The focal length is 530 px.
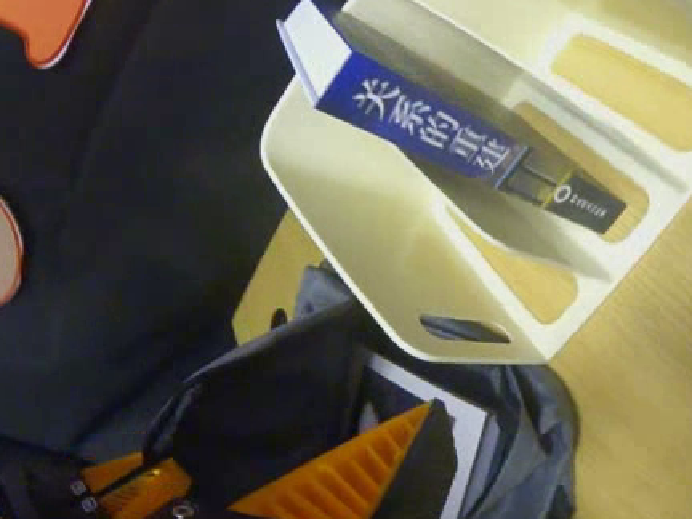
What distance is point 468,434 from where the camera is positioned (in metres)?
0.364

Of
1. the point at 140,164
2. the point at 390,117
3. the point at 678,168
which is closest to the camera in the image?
the point at 390,117

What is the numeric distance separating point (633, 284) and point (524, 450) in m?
0.161

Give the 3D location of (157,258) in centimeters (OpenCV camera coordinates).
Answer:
(-26.7, 0.6, 67.6)

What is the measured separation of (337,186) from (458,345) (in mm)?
182

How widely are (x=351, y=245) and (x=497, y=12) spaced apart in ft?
0.785

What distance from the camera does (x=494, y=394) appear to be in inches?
14.68

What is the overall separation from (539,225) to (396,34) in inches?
7.78

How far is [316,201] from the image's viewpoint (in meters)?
0.389

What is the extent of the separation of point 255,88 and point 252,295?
36.0 centimetres

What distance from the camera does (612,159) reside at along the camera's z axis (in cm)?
32.5

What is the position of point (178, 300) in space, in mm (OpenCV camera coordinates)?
(-259, 72, 742)

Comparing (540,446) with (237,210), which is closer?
(540,446)

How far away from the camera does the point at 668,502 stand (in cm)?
27.6

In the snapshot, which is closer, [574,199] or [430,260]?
[574,199]

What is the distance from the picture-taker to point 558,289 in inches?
13.99

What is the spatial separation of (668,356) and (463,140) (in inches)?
8.28

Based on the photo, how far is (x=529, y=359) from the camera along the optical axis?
13.62 inches

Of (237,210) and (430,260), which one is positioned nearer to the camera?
(430,260)

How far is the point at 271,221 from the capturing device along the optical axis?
29.29 inches

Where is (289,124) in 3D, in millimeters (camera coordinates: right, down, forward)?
(-50, -116, 393)

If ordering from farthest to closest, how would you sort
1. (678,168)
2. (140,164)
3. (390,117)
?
(140,164)
(678,168)
(390,117)

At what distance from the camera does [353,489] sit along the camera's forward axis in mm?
108
